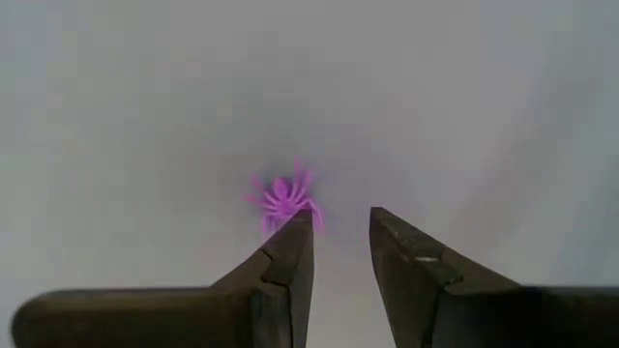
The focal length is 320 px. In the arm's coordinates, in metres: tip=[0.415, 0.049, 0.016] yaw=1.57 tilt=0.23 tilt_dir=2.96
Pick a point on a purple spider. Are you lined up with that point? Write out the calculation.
Purple spider: at (282, 199)
Where the gripper would land: (334, 213)
Gap right in the image ≈ -0.021 m
Gap up in the image ≈ 0.006 m
Image right, in the arm's axes = (cos(yaw), sin(yaw)) = (cos(1.57), sin(1.57)) = (0.001, 1.000)
Image up, in the arm's axes = (-sin(yaw), cos(yaw)) = (-1.000, 0.001)
Move = gap right × image right + gap up × image up = -0.021 × (0.001, 1.000) + 0.006 × (-1.000, 0.001) = (-0.006, -0.021) m
Goal = tip + move = (0.415, 0.049) + (-0.006, -0.021) = (0.409, 0.028) m
Length of the move = √((-0.006)² + (-0.021)²) = 0.022 m
Lined up (within 0.02 m)? 0.022 ≥ 0.02, so no
